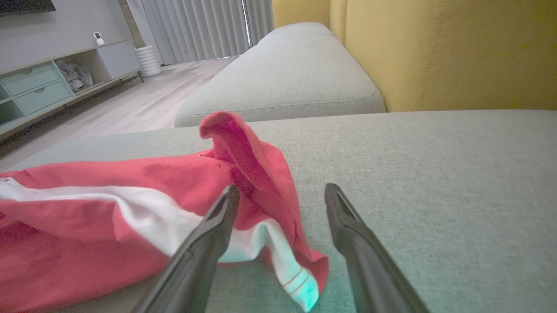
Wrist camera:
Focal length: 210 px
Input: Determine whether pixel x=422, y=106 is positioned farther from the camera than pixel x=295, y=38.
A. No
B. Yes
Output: A
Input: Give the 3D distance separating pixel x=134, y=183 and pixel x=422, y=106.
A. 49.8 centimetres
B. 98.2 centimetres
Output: A
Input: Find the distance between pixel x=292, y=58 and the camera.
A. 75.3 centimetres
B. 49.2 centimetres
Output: A
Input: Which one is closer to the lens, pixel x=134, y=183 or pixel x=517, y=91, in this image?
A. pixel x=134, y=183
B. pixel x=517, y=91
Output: A
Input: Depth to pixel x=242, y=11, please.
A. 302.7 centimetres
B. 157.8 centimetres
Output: A
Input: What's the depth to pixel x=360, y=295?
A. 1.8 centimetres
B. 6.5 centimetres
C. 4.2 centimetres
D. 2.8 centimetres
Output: B
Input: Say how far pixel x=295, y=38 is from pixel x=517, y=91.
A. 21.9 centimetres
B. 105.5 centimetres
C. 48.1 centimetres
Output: B
